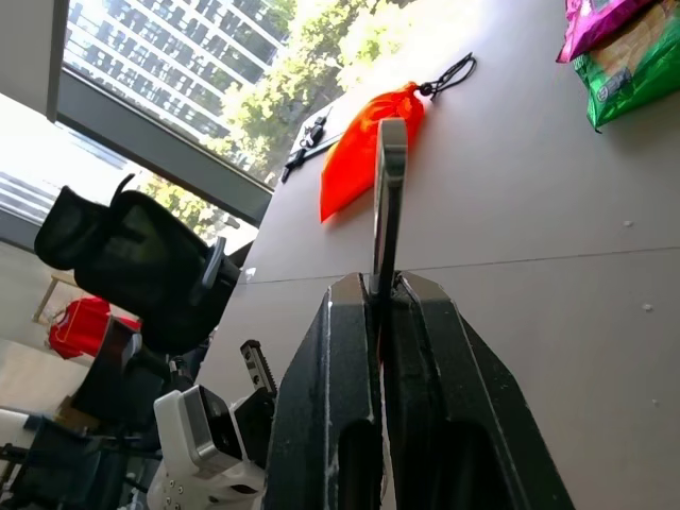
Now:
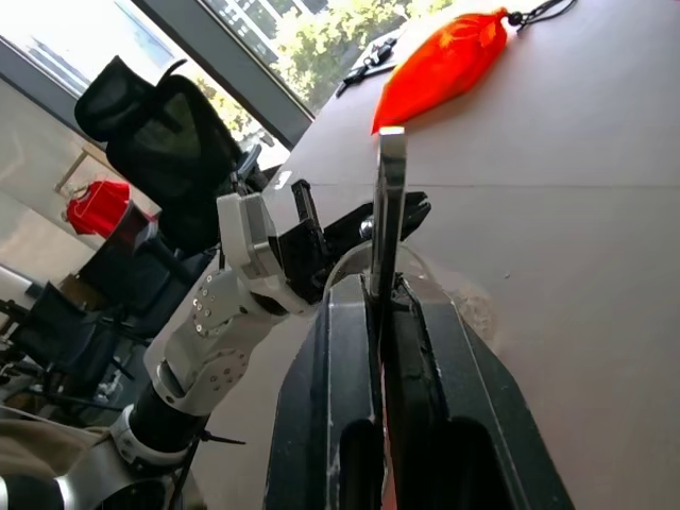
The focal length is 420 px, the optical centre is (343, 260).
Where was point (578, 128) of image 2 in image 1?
[506, 202]
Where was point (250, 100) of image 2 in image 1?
[205, 190]
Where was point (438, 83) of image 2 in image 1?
[370, 164]
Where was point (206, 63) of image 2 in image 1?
[156, 167]
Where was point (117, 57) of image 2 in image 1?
[66, 187]
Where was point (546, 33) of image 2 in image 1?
[457, 99]
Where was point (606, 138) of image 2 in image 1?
[533, 212]
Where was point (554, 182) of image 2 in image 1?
[496, 264]
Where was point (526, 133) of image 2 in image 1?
[460, 210]
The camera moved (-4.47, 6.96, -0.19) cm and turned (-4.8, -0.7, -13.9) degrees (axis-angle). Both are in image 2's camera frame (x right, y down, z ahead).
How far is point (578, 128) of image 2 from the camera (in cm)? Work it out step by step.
Same point in image 1: (506, 202)
Lens distortion: small
Corrected for the turn = (506, 202) rotated by (4.8, 0.7, 13.9) degrees = (527, 208)
Disparity in y = 208 − 128 = 80 px
Pixels from centre = 208 − 260 = -52 px
Depth = (focal length × move down − pixels from centre × move ahead) ÷ disparity = (420 × 6.96 − (-52) × (-0.19)) ÷ 80 = (2923.2 − 9.88) ÷ 80 = 2913.32 ÷ 80 = 36.4 cm
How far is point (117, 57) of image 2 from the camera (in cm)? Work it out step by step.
Same point in image 1: (66, 187)
Lens distortion: too large to triangulate
Depth by eye ≈ 96.1 cm
